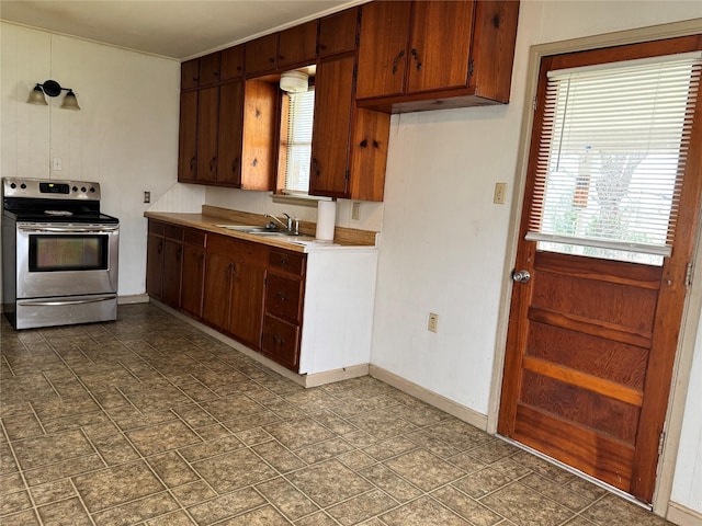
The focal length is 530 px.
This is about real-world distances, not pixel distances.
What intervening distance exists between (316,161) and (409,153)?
0.66 metres

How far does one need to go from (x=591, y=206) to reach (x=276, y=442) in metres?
1.86

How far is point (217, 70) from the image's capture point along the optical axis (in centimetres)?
462

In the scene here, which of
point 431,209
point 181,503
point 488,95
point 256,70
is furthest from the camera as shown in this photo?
point 256,70

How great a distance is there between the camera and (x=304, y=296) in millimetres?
3230

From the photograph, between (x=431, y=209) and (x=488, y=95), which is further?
(x=431, y=209)

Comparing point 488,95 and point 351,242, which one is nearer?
point 488,95

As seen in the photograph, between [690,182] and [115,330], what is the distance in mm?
3970

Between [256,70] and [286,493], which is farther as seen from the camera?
[256,70]

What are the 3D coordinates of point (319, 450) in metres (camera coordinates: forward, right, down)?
(2.53, -0.15, 0.90)

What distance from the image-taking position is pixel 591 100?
2404mm

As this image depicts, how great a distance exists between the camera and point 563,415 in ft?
8.40

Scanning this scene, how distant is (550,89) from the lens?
2.56m

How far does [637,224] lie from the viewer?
7.41ft

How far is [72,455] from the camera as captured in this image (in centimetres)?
232

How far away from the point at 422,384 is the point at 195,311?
2079 millimetres

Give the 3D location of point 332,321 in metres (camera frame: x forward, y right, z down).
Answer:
(3.39, -0.12, 0.38)

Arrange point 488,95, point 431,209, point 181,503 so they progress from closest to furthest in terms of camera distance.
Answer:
1. point 181,503
2. point 488,95
3. point 431,209

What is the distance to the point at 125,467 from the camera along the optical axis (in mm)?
2256

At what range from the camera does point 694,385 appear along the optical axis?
6.91 feet

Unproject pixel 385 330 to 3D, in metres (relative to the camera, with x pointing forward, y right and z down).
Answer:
(3.51, 0.23, 0.45)

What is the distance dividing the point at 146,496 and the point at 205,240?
2448mm

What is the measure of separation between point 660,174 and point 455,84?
3.32 ft
